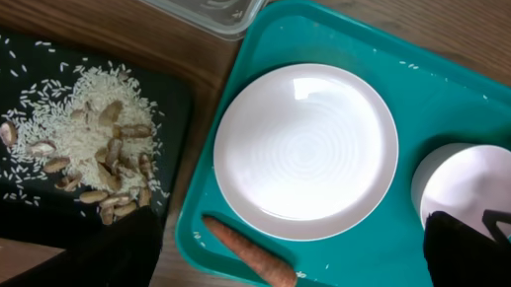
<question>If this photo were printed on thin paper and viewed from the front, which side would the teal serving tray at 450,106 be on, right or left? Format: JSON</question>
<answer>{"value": "right"}</answer>
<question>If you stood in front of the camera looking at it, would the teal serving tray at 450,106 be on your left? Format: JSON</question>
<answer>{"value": "yes"}</answer>
